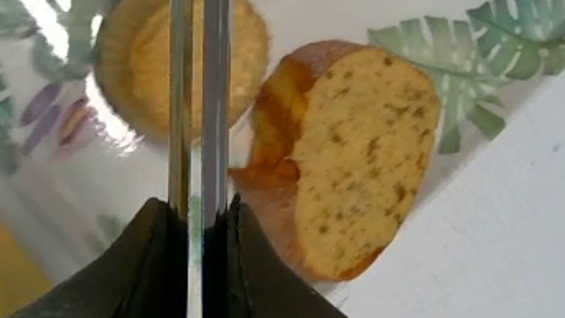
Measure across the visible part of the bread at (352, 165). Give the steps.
Real size ≈ 7.7 cm
Edge pixels: (254, 127), (417, 190)
Size in the image = √((417 − 254)² + (190 − 127)²) = 175 px
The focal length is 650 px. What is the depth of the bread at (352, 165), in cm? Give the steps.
Distance from the camera = focal length × real size ÷ size in the image = 650 × 7.7 ÷ 175 = 28.6 cm
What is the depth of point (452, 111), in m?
0.328
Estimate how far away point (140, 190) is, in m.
0.275
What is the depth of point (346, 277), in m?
0.280
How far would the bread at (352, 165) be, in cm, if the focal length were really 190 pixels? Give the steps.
Distance from the camera = focal length × real size ÷ size in the image = 190 × 7.7 ÷ 175 = 8.4 cm
